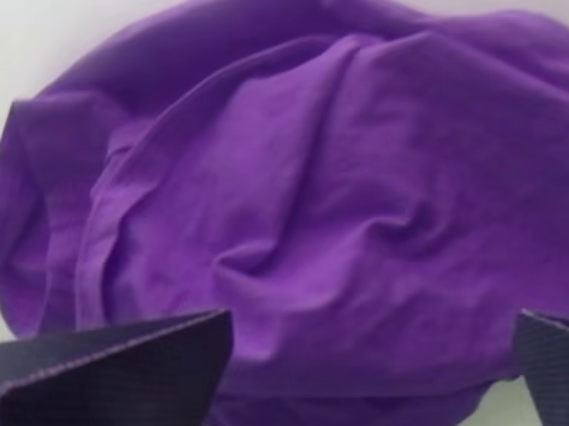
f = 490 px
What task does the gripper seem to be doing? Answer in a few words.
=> Handling or folding a piece of fabric
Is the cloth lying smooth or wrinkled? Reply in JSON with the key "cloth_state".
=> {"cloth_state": "wrinkled"}
Which object lies further away from the lens, the surface at (541, 349) or the spot located at (405, 193)? Use a full sentence.
=> Of the surface at (541, 349) and the spot located at (405, 193), the one with the larger depth is the spot located at (405, 193).
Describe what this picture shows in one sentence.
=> A crumpled purple piece of fabric lies on a pale surface, with dark gripper fingers showing at the lower corners of the view.
